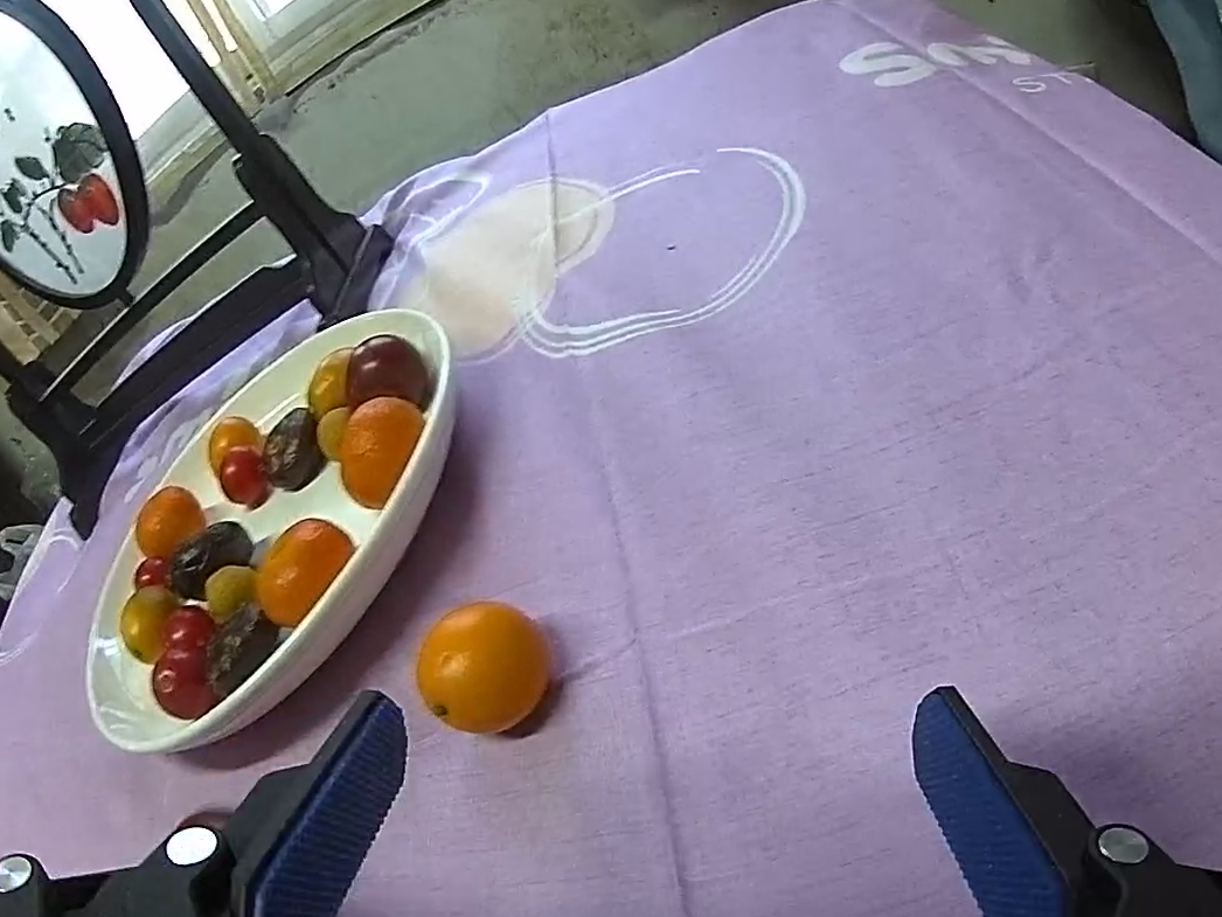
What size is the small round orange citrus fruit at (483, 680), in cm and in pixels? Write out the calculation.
True span ≈ 3.7 cm
Opposite edges: (483, 602), (483, 733)
Span in the image = 733 - 602 = 131 px
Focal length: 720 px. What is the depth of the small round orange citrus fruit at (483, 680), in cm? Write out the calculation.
Distance = focal length × true span / span in the image = 720 × 3.7 / 131 = 20.3 cm
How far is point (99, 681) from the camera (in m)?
0.269
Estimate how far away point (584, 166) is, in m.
0.406
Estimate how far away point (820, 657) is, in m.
0.174
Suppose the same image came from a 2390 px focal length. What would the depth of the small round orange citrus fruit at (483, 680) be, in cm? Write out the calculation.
Distance = focal length × true span / span in the image = 2390 × 3.7 / 131 = 67.5 cm
